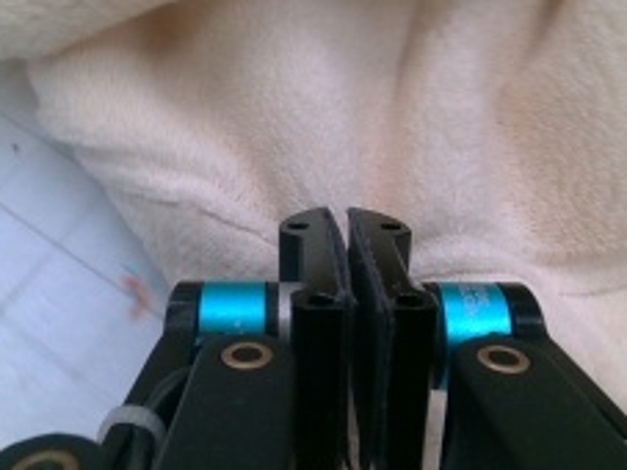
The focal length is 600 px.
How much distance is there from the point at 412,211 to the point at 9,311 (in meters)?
0.09

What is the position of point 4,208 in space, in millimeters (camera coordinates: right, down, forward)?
(-76, -6, 143)

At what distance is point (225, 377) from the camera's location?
0.07 metres

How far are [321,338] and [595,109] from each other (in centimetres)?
9.3

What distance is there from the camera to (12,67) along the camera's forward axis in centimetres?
16.1

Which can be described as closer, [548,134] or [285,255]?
[285,255]

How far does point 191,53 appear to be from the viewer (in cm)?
14.2

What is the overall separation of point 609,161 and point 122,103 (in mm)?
104

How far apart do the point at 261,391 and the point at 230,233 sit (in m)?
0.05

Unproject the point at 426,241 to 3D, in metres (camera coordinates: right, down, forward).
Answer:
(0.023, 0.001, 0.125)

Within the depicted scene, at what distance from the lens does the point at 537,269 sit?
0.12 metres

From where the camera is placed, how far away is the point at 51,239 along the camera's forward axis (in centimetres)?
14.0

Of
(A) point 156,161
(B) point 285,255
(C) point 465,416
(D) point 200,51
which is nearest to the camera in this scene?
(C) point 465,416

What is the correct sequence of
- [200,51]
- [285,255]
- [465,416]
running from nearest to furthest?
[465,416] < [285,255] < [200,51]

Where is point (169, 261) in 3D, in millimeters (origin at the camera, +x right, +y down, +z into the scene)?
(-29, 5, 120)

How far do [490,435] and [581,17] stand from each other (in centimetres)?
12.1

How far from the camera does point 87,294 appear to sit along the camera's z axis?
0.13 m

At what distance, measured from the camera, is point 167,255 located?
0.392ft

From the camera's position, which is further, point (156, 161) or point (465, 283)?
point (156, 161)

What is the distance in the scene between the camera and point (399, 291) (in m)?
0.08

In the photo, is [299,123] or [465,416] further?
[299,123]

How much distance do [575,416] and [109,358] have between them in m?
0.10

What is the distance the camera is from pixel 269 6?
0.15 m
